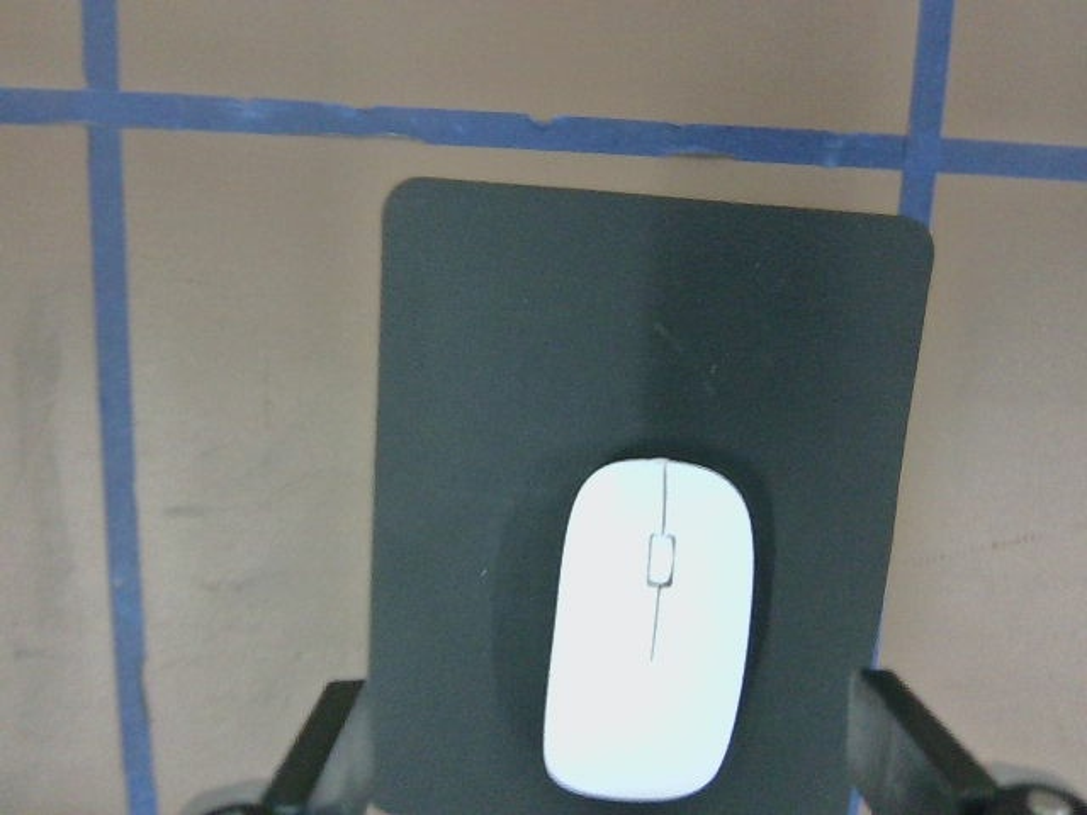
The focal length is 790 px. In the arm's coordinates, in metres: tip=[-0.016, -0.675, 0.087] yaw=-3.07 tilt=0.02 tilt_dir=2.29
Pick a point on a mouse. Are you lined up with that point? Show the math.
Mouse: pixel (647, 663)
Where the gripper would land: (587, 587)
Offset right in the image ≈ 0.017 m
Offset up in the image ≈ -0.023 m
Image right, in the arm's axes = (cos(yaw), sin(yaw)) = (cos(-3.07), sin(-3.07)) = (-0.997, -0.072)
Image up, in the arm's axes = (-sin(yaw), cos(yaw)) = (0.072, -0.997)
Move = offset right · image right + offset up · image up = 0.017 · (-0.997, -0.072) + (-0.023) · (0.072, -0.997) = (-0.019, 0.022) m
New position = tip + move = (-0.016, -0.675) + (-0.019, 0.022) = (-0.035, -0.653) m
Length of the move = √((-0.019)² + 0.022²) = 0.029 m
Lined up (within 0.02 m)? 0.029 ≥ 0.02, so no
